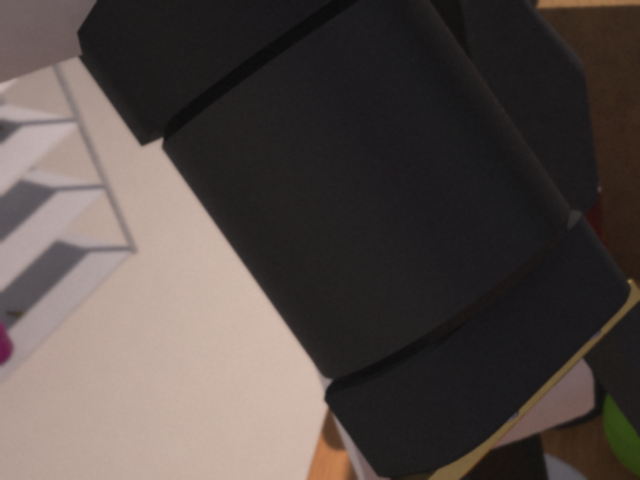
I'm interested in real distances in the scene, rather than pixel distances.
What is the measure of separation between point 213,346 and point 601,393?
1.294 metres

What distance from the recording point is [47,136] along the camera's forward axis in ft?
6.936

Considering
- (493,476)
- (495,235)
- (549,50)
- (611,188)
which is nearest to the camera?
(495,235)

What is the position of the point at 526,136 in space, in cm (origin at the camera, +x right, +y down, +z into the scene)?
(10.8, -5.4, 68.3)

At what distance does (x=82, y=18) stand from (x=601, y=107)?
0.577m

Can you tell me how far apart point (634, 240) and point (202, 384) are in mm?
1197

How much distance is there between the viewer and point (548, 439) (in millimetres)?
815

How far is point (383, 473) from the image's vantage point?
314 millimetres

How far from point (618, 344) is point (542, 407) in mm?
273

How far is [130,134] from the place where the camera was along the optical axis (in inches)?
103.22

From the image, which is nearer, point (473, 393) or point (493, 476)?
point (473, 393)

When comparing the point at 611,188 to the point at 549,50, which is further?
the point at 611,188

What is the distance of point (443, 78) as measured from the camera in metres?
0.296

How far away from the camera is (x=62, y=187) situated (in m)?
2.247

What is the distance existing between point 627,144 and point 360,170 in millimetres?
582

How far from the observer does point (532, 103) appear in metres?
0.677

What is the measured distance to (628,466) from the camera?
750mm

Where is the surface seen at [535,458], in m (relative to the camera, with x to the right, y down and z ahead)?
(0.109, 0.111, 0.660)

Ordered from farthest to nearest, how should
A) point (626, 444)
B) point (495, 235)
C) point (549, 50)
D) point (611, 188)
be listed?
point (611, 188), point (626, 444), point (549, 50), point (495, 235)

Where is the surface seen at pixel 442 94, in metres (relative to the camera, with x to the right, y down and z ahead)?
(0.028, -0.033, 0.294)

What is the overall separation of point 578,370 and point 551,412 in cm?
2.6

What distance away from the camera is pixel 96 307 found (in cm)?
220.5
